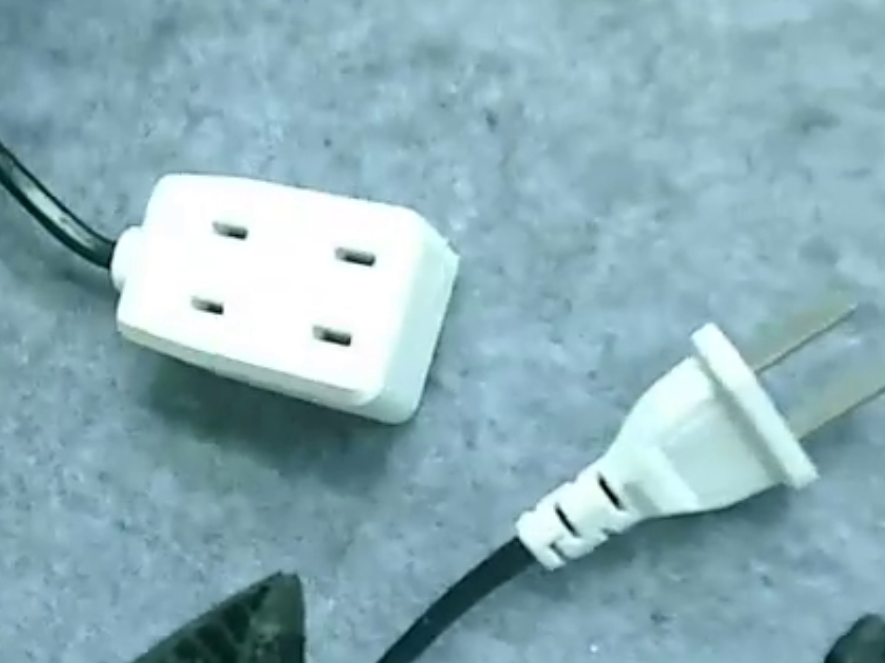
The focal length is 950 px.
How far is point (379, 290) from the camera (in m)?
0.14
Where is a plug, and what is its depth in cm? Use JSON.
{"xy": [704, 442], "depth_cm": 12.7}
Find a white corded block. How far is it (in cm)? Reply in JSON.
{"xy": [300, 294], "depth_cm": 14.3}
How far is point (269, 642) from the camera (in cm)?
11.0
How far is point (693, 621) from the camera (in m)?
0.14
